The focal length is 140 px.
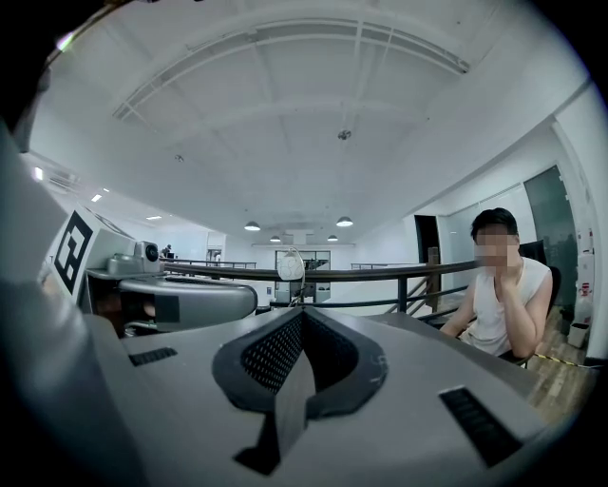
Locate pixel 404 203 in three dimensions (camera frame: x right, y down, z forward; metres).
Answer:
(2.280, -0.856, 2.900)

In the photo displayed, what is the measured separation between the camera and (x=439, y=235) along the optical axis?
325.3 centimetres

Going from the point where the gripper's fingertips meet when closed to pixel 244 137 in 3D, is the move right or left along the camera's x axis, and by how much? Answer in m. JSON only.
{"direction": "left", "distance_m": 1.169}

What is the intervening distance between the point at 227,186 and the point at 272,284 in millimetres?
5289

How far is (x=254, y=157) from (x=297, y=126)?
3.887 feet

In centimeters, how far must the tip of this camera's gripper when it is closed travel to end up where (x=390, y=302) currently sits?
106.8

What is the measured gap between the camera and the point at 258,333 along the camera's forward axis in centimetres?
6.5

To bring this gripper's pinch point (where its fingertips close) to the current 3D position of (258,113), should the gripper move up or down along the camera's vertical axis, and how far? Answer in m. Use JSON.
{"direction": "up", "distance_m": 2.183}

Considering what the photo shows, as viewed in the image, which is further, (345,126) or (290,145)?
(290,145)

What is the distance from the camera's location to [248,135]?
2293mm

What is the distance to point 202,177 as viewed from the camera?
9.993 feet

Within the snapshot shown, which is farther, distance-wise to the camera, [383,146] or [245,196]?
[245,196]

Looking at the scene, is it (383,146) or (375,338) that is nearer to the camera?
(375,338)

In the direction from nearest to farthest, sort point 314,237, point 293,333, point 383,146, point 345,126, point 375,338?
1. point 375,338
2. point 293,333
3. point 345,126
4. point 383,146
5. point 314,237

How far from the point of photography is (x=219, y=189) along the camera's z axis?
11.835 feet

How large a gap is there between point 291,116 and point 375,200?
3345 mm

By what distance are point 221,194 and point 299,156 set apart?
2.548m

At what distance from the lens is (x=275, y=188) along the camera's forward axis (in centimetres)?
387.4

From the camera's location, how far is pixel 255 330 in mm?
67

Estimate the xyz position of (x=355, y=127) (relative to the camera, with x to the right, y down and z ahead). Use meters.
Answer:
(0.937, -2.096, 2.212)

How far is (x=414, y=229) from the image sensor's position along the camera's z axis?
3491 millimetres

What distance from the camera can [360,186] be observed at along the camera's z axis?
12.727ft

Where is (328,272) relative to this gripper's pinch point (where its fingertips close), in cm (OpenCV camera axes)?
(15.6, 16.0, 82.1)

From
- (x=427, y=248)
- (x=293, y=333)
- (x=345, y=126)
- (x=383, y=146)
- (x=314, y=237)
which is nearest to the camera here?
(x=293, y=333)

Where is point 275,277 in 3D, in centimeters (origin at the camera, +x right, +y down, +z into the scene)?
(-20.1, 24.4, 91.9)

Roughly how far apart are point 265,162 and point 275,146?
48.8 centimetres

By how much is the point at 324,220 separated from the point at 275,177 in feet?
9.505
